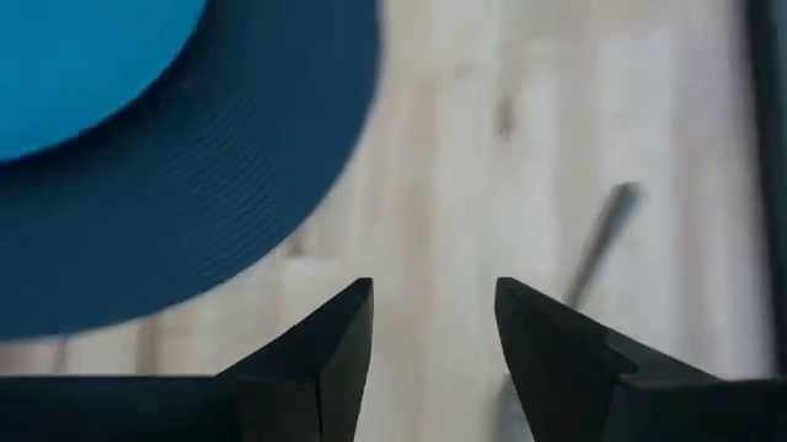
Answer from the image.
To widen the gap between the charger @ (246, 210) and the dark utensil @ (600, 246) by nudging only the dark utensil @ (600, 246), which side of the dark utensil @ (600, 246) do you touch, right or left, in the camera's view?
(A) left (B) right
A
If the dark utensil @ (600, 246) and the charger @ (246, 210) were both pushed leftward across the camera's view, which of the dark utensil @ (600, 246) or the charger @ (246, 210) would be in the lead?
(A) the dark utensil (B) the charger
B
